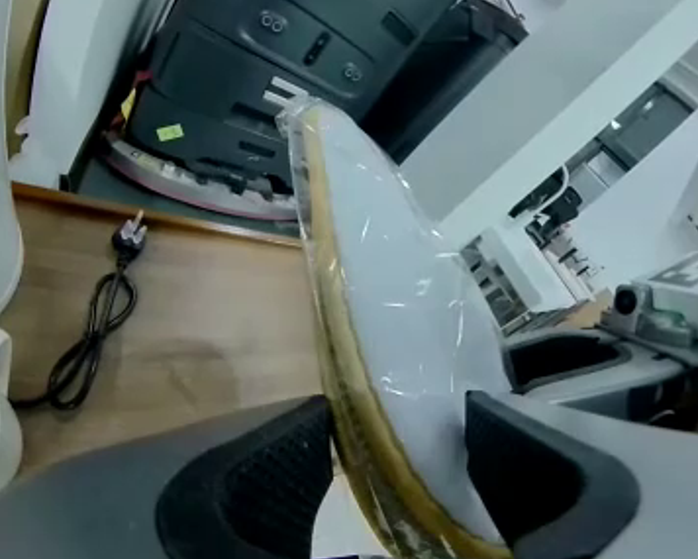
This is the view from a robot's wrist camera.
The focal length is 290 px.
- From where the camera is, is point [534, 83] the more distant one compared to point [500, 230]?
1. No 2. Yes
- 1
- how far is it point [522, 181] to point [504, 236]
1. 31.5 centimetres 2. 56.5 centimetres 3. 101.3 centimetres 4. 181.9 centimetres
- 1
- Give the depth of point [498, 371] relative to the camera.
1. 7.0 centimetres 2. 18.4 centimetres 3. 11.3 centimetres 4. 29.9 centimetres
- 3
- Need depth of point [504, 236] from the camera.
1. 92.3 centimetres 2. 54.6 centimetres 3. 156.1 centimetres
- 1
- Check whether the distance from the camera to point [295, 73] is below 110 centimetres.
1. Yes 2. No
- 1
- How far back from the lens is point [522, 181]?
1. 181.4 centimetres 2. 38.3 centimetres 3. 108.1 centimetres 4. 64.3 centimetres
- 4
